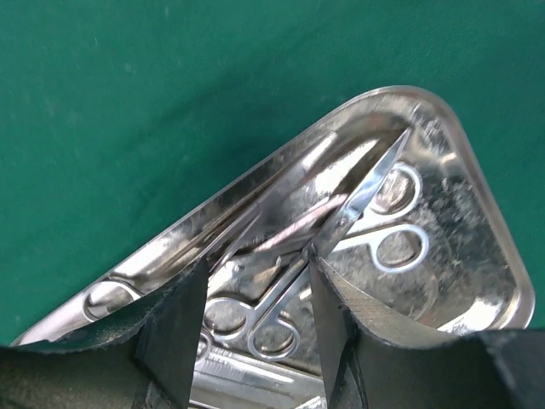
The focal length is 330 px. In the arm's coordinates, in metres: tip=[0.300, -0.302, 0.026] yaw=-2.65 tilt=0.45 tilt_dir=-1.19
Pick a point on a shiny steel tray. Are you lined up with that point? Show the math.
Shiny steel tray: pixel (477, 256)
Spot straight below the gripper: (259, 253)
Error right in the image ≈ 0.111 m
Error up in the image ≈ -0.006 m
Image right, in the arm's axes = (cos(yaw), sin(yaw)) = (cos(-2.65), sin(-2.65)) = (-0.882, -0.472)
Image up, in the arm's axes = (-sin(yaw), cos(yaw)) = (0.472, -0.882)
Move = error right × image right + error up × image up = 0.111 × (-0.882, -0.472) + (-0.006) × (0.472, -0.882) = (-0.101, -0.047) m
Target = tip + move = (0.300, -0.302) + (-0.101, -0.047) = (0.199, -0.349) m
Length of the move = √((-0.101)² + (-0.047)²) = 0.111 m
Lined up (within 0.02 m)? 0.111 ≥ 0.02, so no
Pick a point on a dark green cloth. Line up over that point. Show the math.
Dark green cloth: pixel (129, 101)
Spot straight below the gripper: (259, 253)
Error right in the image ≈ -0.048 m
Error up in the image ≈ 0.068 m
Image right, in the arm's axes = (cos(yaw), sin(yaw)) = (cos(-2.65), sin(-2.65)) = (-0.882, -0.472)
Image up, in the arm's axes = (-sin(yaw), cos(yaw)) = (0.472, -0.882)
Move = error right × image right + error up × image up = -0.048 × (-0.882, -0.472) + 0.068 × (0.472, -0.882) = (0.074, -0.037) m
Target = tip + move = (0.300, -0.302) + (0.074, -0.037) = (0.374, -0.339) m
Length of the move = √(0.074² + (-0.037)²) = 0.083 m
Lined up already (within 0.02 m)? 0.083 ≥ 0.02, so no
